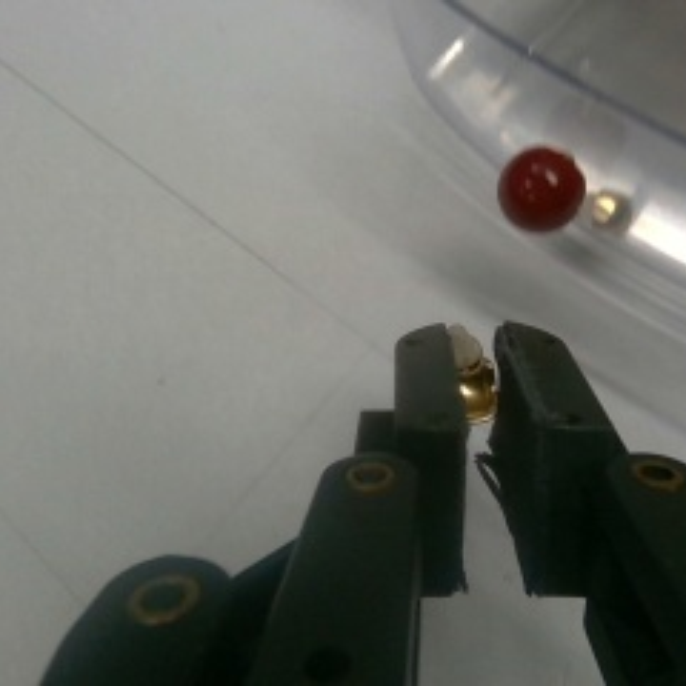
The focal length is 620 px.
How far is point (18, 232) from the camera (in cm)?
18.4
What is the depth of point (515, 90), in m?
0.179
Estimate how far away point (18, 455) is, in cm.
16.1
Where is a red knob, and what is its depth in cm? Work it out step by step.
Pixel: (544, 187)
Edge pixels: (498, 190), (584, 190)
Size in pixels = 584 - 498 = 86 px
Real size ≈ 1.7 cm
Distance from the camera = focal length × real size / size in pixels = 620 × 1.7 / 86 = 12.3 cm
